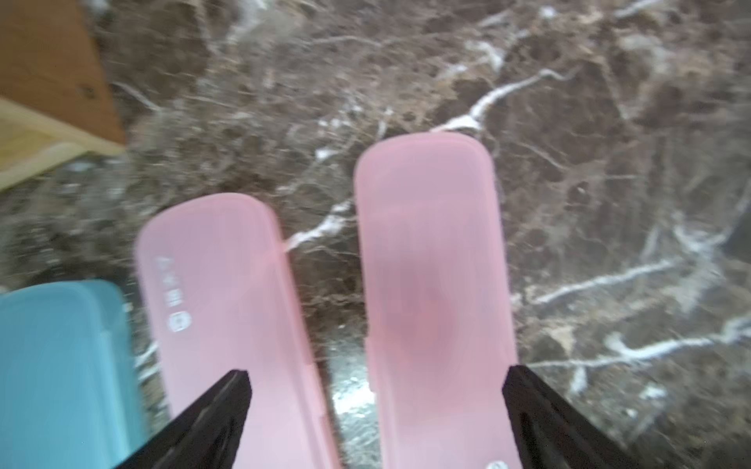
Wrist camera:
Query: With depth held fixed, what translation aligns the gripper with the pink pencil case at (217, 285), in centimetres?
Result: left: 8.5; up: 0.2
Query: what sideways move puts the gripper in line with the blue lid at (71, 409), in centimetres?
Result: left: 16.0
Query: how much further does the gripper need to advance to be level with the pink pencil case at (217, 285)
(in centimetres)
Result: 5.3
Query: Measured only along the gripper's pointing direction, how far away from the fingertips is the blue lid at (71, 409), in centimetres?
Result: 2.2
